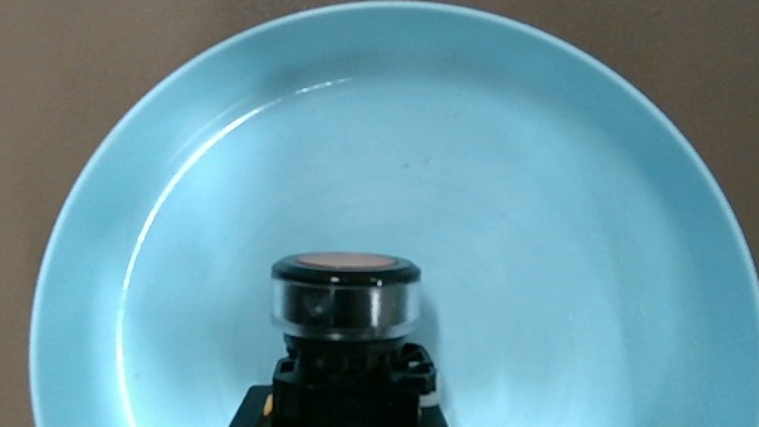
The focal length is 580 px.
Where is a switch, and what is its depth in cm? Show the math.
Pixel: (345, 336)
Edges: (273, 405), (419, 415)
Span in the image = sqrt((419 - 273)**2 + (415 - 405)**2) = 146 px
Real span ~ 3.2 cm
Distance from the camera = focal length * real span / span in the image = 580 * 3.2 / 146 = 12.7 cm
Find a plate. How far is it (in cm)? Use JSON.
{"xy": [568, 200], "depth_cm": 15.5}
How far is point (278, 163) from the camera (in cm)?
15.7
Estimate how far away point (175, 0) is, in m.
0.16
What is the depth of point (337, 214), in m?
0.16
